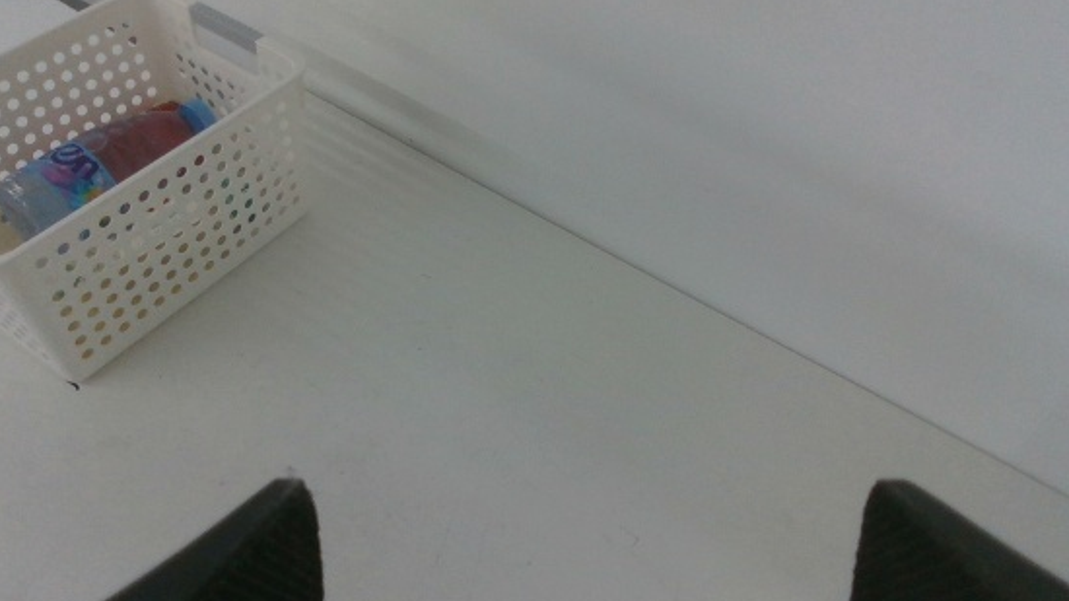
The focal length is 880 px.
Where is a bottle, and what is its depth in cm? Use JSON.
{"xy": [88, 164], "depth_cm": 61.7}
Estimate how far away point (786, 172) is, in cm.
60.2
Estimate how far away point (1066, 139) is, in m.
0.483
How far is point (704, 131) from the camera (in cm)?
62.0
